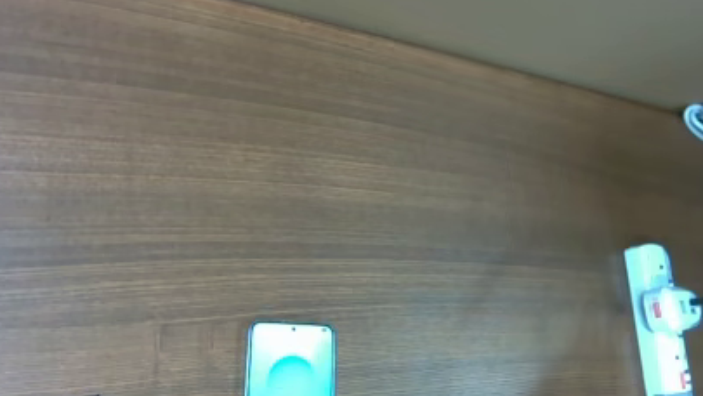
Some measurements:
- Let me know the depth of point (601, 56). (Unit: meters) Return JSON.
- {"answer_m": 0.649}
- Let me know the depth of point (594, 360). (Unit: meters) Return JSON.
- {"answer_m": 0.591}
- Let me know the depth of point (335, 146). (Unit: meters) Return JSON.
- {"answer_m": 0.526}
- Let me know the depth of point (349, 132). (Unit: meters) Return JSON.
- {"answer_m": 0.537}
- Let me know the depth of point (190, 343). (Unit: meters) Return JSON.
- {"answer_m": 0.419}
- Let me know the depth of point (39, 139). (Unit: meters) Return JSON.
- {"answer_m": 0.418}
